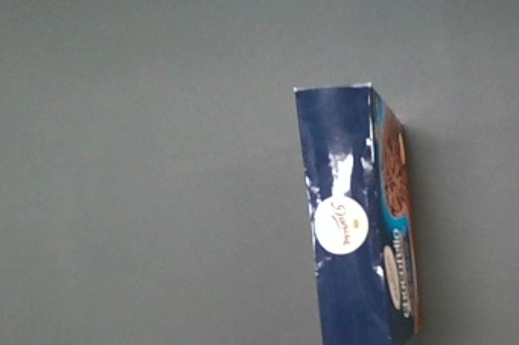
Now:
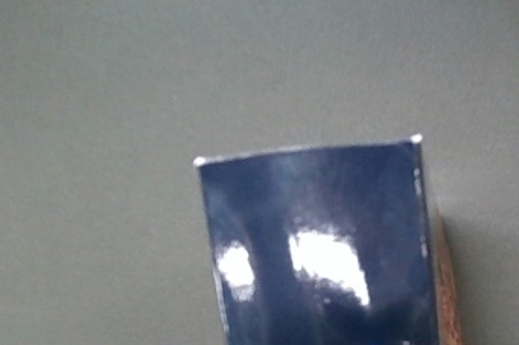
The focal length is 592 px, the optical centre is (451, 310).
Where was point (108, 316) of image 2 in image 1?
[226, 175]
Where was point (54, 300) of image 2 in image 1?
[197, 166]
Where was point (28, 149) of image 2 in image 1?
[182, 85]
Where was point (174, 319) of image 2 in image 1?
[260, 177]
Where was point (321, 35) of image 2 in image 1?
[336, 20]
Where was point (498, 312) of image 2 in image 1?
[431, 171]
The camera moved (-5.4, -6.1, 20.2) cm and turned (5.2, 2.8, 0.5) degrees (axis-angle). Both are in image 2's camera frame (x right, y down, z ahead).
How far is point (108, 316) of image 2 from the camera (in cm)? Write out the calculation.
In image 1: (226, 175)
Lens distortion: small
With the camera's turn undone = (226, 175) rotated by (-5.2, -2.8, -0.5) degrees = (195, 231)
Shift in x = 195 - 108 = 87 px
Pixels from centre = 195 - 451 = -256 px
Depth = (focal length * move right - pixels from centre * move ahead) / shift = (592 * (-5.4) - (-256) * 20.2) / 87 = (-3196.8 - (-5171.2)) / 87 = 1974.4 / 87 = 22.7 cm
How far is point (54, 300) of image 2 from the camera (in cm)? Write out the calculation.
In image 1: (197, 166)
Lens distortion: small
With the camera's turn undone = (197, 166) rotated by (-5.2, -2.8, -0.5) degrees = (166, 222)
Shift in x = 166 - 54 = 112 px
Pixels from centre = 166 - 451 = -285 px
Depth = (focal length * move right - pixels from centre * move ahead) / shift = (592 * (-5.4) - (-285) * 20.2) / 112 = (-3196.8 - (-5757)) / 112 = 2560.2 / 112 = 22.9 cm
